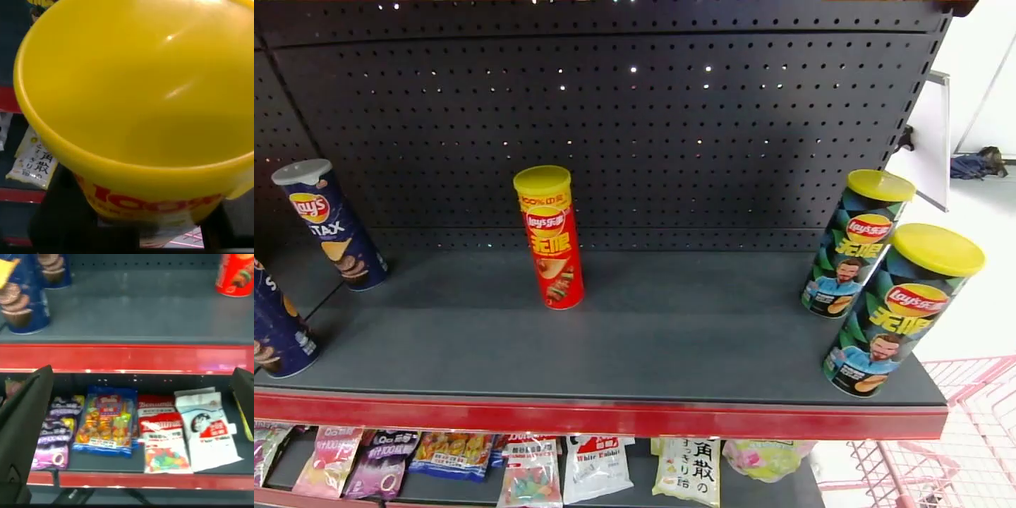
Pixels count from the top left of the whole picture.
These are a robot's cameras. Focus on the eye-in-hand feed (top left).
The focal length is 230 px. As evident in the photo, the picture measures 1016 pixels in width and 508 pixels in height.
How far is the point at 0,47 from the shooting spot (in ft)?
1.309

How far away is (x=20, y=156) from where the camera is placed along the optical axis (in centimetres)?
70.2

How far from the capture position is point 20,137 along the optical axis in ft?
2.520

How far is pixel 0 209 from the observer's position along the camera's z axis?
3.307ft

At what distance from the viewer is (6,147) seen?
74.2 centimetres

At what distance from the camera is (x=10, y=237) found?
0.961 metres

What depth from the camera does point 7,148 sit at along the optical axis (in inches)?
29.18

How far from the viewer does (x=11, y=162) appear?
715 mm
